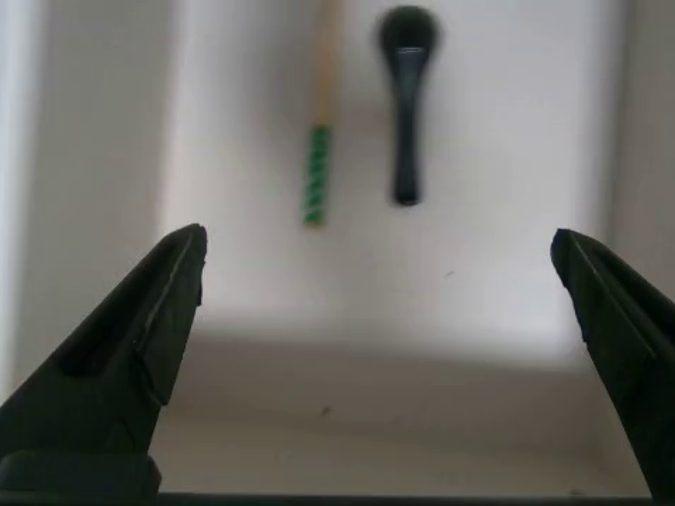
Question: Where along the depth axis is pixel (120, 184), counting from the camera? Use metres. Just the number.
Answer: 0.285

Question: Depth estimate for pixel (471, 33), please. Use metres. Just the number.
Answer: 0.336

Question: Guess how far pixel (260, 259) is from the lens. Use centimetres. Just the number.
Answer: 34.5

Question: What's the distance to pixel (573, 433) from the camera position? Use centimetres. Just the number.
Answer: 33.4

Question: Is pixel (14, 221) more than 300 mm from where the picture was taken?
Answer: No.

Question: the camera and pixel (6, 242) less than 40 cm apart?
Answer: Yes.

